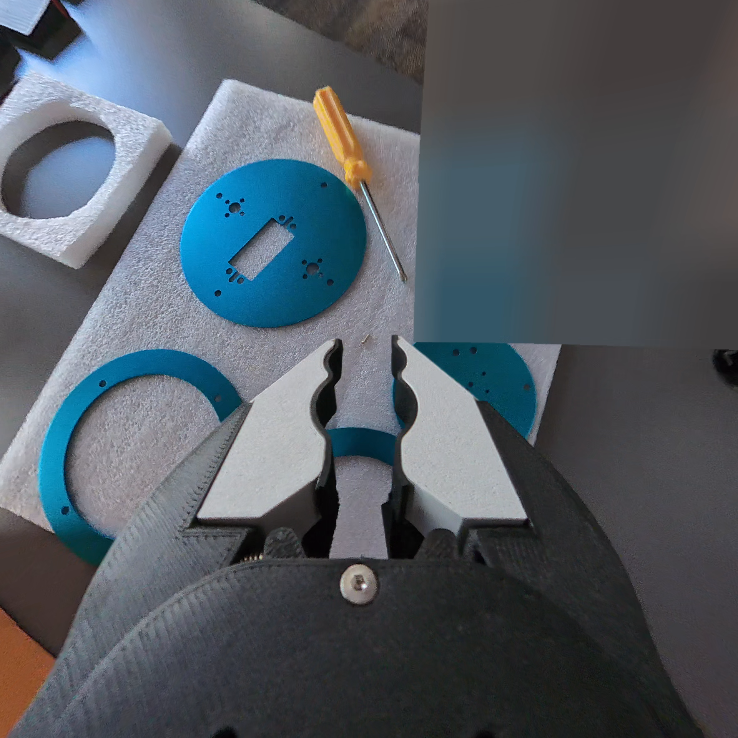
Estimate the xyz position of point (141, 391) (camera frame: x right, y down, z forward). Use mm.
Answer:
(-136, 14, 185)

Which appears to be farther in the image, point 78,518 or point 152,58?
point 152,58

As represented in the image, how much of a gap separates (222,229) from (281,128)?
0.088 meters

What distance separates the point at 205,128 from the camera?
22.1 cm

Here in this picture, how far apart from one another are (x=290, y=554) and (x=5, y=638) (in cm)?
21.9

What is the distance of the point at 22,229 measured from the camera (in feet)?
0.649

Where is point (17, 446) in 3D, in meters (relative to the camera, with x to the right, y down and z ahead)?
(-0.205, 0.045, 0.181)

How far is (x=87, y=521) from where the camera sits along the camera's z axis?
0.171 m

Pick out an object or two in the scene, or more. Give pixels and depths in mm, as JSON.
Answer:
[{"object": "tiny screw", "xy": [364, 339], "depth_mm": 187}]

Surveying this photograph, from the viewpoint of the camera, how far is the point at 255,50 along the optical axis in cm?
23.9

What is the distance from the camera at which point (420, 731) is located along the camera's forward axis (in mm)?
37

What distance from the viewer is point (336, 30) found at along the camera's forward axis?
1.156 m

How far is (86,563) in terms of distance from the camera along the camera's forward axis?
169 mm

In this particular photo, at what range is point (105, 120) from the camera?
0.214 m

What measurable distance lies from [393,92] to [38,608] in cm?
38.9

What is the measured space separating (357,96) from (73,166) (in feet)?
0.690

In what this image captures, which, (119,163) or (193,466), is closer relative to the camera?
(193,466)

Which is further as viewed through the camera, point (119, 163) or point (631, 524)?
point (119, 163)
